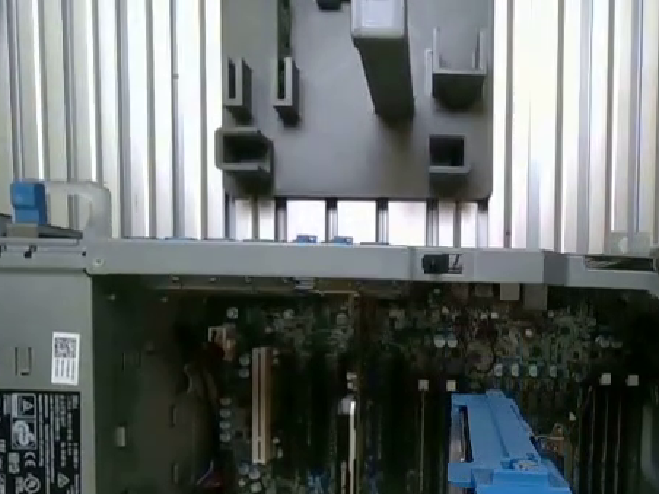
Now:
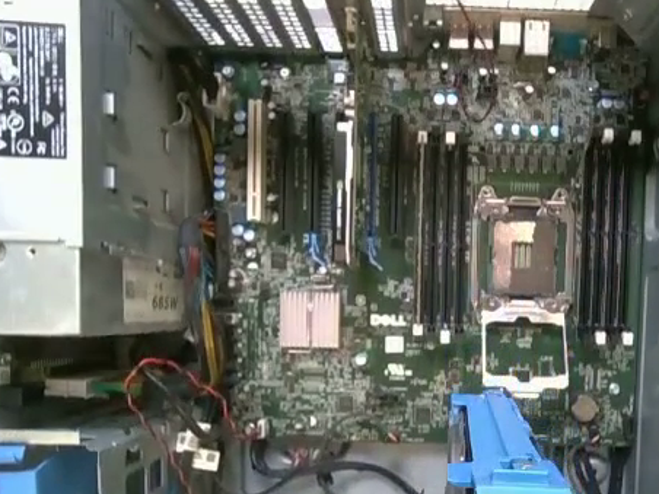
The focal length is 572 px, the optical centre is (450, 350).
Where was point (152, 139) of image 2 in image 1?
[160, 425]
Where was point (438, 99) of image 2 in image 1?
[438, 342]
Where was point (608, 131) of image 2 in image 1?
[606, 375]
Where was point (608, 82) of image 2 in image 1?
[606, 318]
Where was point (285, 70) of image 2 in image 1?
[287, 311]
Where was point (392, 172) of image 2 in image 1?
[394, 412]
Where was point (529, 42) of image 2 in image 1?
[529, 299]
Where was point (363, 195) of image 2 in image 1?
[366, 436]
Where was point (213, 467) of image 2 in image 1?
out of view
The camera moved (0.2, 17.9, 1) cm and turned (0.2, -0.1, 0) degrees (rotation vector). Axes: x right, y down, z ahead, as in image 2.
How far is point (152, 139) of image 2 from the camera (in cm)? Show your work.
Same point in image 1: (160, 425)
Lens distortion: small
With the camera's turn undone = (160, 425) rotated by (-0.2, 0.1, 0) degrees = (161, 427)
Parallax in y = 427 − 139 = 288 px
Pixels from centre = 427 − 350 = 77 px
Depth = (focal length × move down − pixels from centre × move ahead) / parallax = (572 × 17.9 − 77 × 1) / 288 = (10238.8 − 77) / 288 = 10161.8 / 288 = 35.3 cm
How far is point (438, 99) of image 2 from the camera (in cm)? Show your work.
Same point in image 1: (438, 342)
Lens distortion: small
With the camera's turn undone = (438, 342) rotated by (-0.2, 0.1, 0) degrees = (439, 344)
Parallax in y = 344 − 99 = 245 px
Pixels from centre = 344 − 350 = -6 px
Depth = (focal length × move down − pixels from centre × move ahead) / parallax = (572 × 17.9 − (-6) × 1) / 245 = (10238.8 − (-6)) / 245 = 10244.8 / 245 = 41.8 cm
